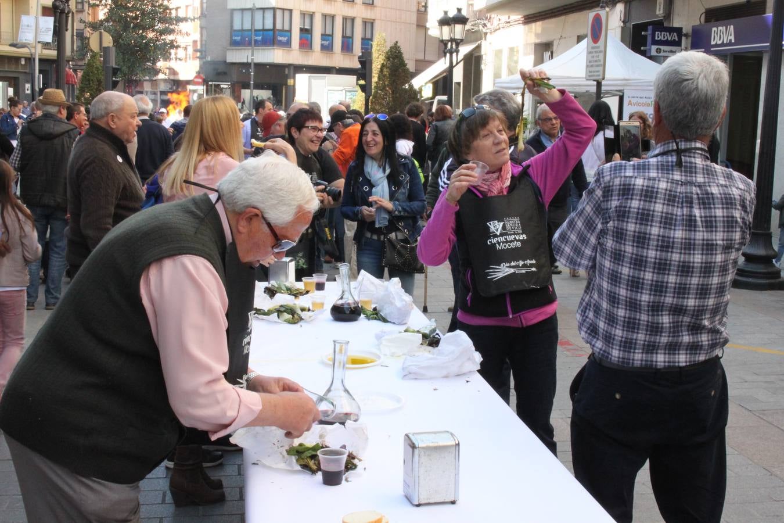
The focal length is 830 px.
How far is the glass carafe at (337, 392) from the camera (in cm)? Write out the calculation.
Edge pixels: (333, 341), (346, 422)
Physical span ≈ 26.8 cm
Apparent span = √((346 − 333)² + (422 − 341)²) = 82 px
Depth = focal length × physical span ÷ apparent span = 830 × 26.8 ÷ 82 = 271.3 cm
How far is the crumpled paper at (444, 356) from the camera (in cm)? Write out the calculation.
Edge pixels: (402, 375), (479, 354)
Physical span ≈ 31.1 cm
Apparent span = √((479 − 402)² + (375 − 354)²) = 80 px
Depth = focal length × physical span ÷ apparent span = 830 × 31.1 ÷ 80 = 322.7 cm
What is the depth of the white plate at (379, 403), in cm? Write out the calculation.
Edge pixels: (358, 403), (404, 403)
Physical span ≈ 16.2 cm
Apparent span = 404 − 358 = 46 px
Depth = focal length × physical span ÷ apparent span = 830 × 16.2 ÷ 46 = 292.3 cm
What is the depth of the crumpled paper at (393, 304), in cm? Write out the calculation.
Edge pixels: (396, 277), (396, 325)
Physical span ≈ 23.2 cm
Apparent span = 325 − 277 = 48 px
Depth = focal length × physical span ÷ apparent span = 830 × 23.2 ÷ 48 = 401.2 cm
